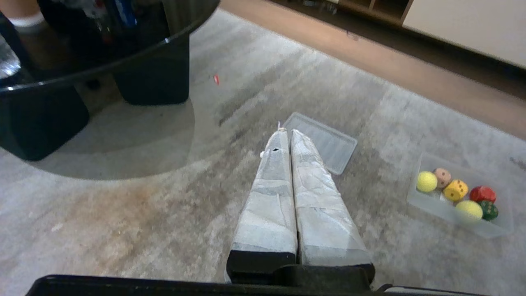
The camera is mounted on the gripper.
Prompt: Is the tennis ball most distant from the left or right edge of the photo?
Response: Left.

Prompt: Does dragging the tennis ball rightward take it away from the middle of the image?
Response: Yes.

